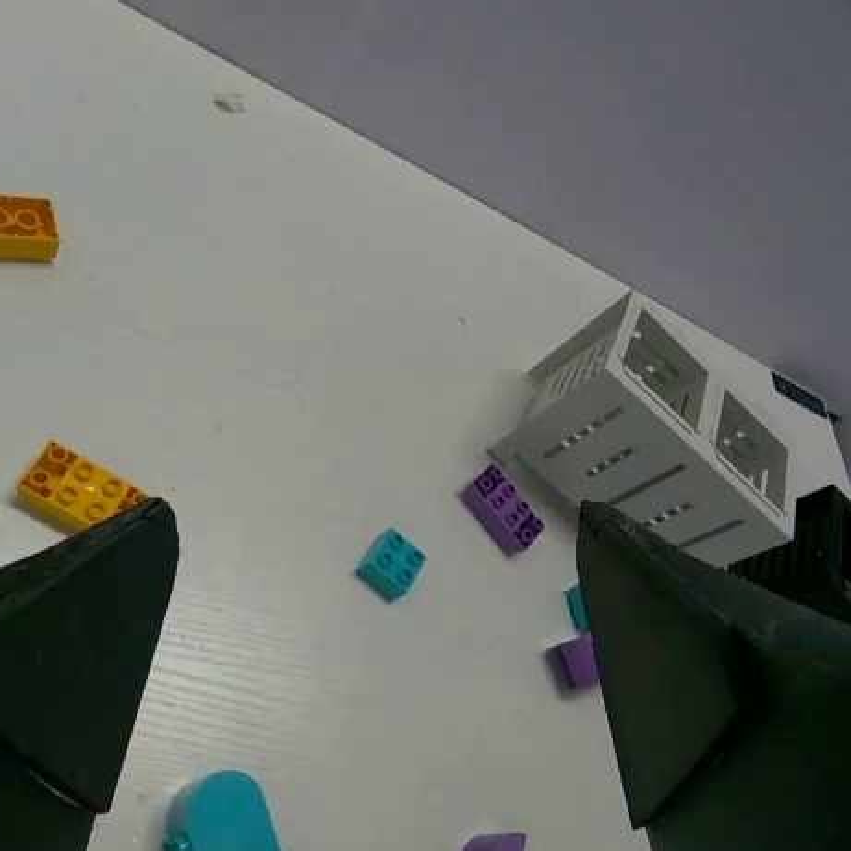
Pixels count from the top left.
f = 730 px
[request] Does the purple lego located at x=493, y=501 measure narrower than 0.02m? Write 1 for yes and 0 for no.
[reply] 0
[request] in the picture, is the purple brick located at x=575, y=654 down or up relative to the purple lego located at x=493, y=501?
[reply] Down.
[request] answer left or right: which way must the purple brick located at x=575, y=654 move to be horizontally centred in the image?
[reply] Left.
